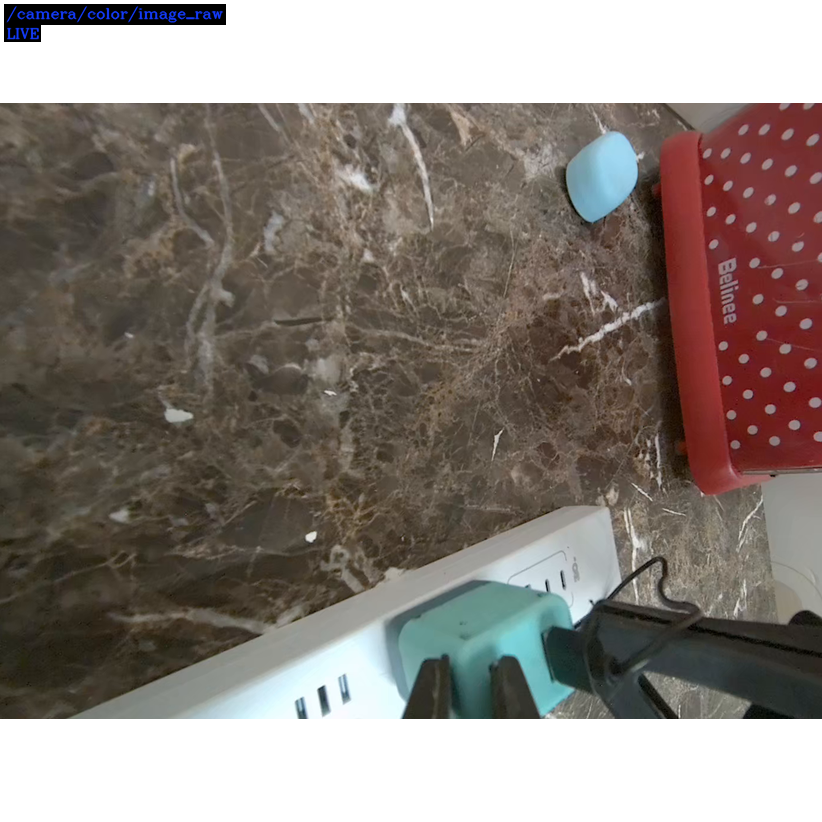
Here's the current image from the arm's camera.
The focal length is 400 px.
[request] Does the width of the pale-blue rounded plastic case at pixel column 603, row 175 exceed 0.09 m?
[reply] no
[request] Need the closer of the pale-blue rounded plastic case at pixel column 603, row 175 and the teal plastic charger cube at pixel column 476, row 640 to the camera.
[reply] the teal plastic charger cube
